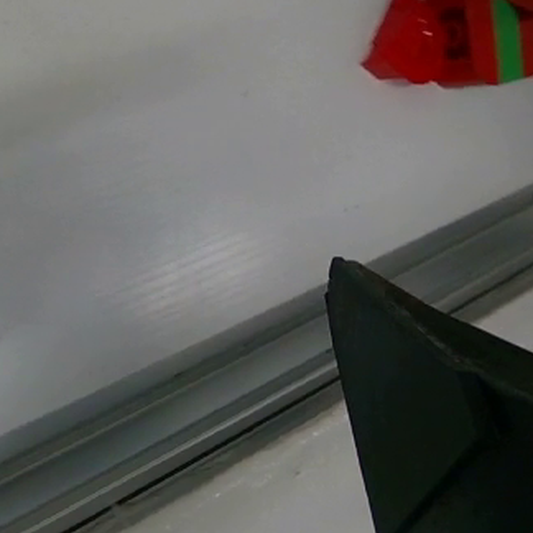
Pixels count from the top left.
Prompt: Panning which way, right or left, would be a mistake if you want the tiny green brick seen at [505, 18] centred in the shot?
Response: left

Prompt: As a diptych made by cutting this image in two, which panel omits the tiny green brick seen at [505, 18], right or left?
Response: left

